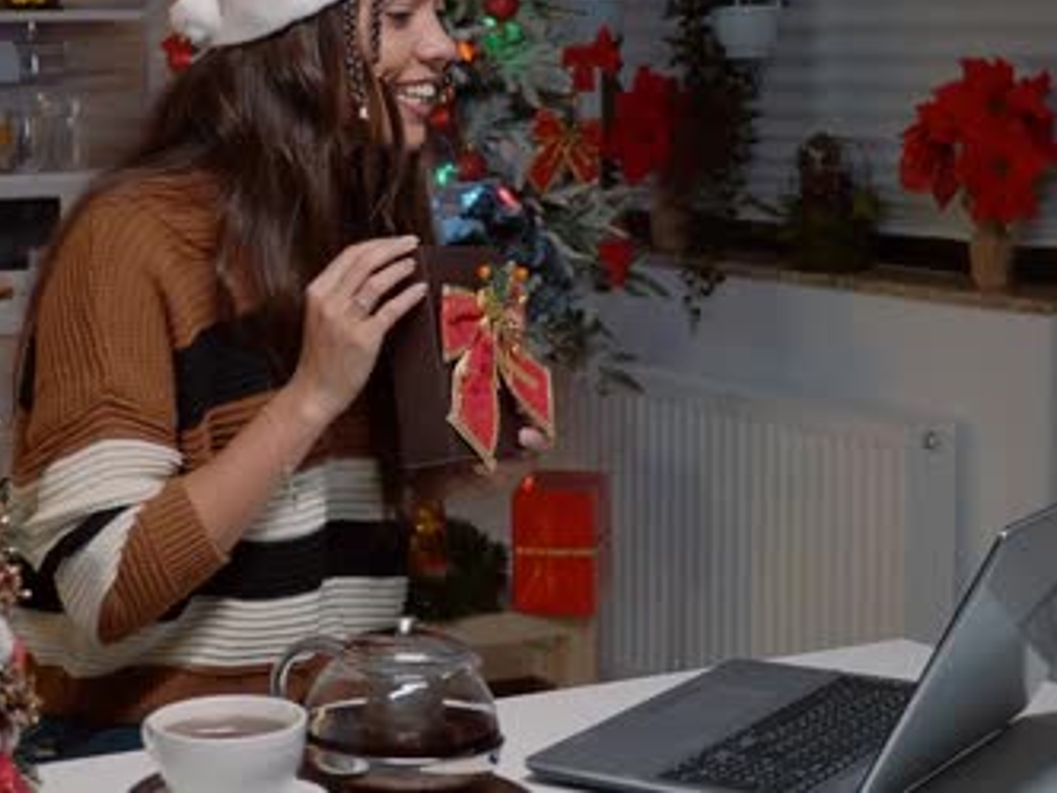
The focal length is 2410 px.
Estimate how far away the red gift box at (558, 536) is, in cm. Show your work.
Endpoints: (560, 470), (560, 620)
Real size ~ 26.8 cm
Apparent size = 620 - 470 = 150 px
Distance from the camera = focal length * real size / apparent size = 2410 * 26.8 / 150 = 430.6 cm
